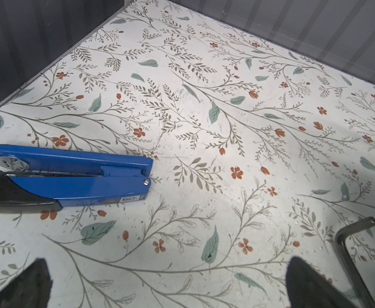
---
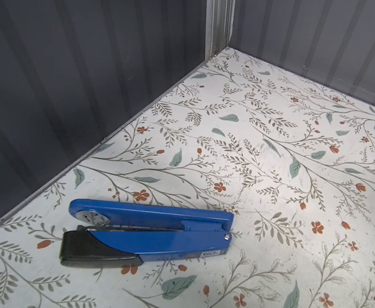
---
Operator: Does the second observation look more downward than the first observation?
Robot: no
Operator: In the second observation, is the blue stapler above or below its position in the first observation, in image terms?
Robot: below
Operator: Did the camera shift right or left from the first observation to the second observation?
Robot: left
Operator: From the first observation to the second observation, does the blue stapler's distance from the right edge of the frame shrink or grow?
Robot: shrink
